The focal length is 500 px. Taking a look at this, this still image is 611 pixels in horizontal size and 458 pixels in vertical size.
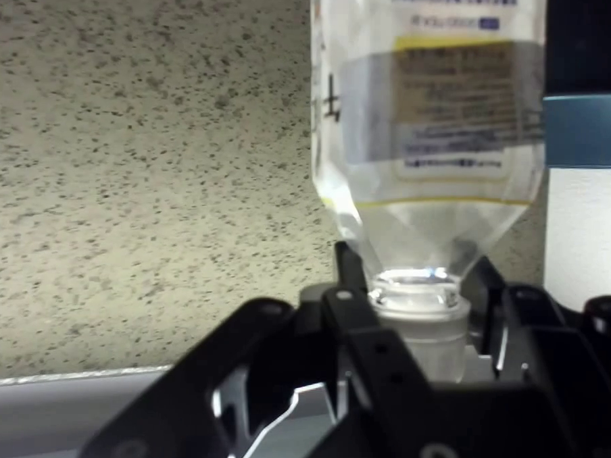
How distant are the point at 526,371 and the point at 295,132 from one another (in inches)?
12.89

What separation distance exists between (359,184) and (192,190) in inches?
10.15

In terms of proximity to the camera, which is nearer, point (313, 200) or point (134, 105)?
point (134, 105)

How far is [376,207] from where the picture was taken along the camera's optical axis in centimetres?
13.6

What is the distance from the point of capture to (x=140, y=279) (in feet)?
1.189

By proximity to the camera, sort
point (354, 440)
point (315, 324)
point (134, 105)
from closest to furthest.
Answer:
point (354, 440) < point (315, 324) < point (134, 105)

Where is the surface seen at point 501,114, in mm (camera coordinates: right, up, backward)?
(51, 30, -129)

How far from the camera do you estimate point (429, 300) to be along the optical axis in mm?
143

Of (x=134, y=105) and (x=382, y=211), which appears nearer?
(x=382, y=211)

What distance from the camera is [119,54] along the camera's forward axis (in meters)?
0.349

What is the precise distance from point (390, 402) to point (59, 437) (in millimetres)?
318

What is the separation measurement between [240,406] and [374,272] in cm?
6.5

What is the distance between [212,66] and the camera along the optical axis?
14.76 inches

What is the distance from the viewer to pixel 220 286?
38.5 cm

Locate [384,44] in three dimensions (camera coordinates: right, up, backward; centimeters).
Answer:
(2.1, 4.8, -13.0)

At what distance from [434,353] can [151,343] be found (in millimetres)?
277

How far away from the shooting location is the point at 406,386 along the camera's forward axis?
0.284 ft

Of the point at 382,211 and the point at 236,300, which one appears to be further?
the point at 236,300

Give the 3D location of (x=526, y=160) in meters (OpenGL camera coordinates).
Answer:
(0.059, 0.018, -0.131)

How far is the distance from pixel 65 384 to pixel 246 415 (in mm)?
292

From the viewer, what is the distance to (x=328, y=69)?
14.1 centimetres

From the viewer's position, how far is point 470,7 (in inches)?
4.99

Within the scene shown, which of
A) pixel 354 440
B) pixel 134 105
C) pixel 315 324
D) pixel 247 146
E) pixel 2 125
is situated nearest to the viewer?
pixel 354 440
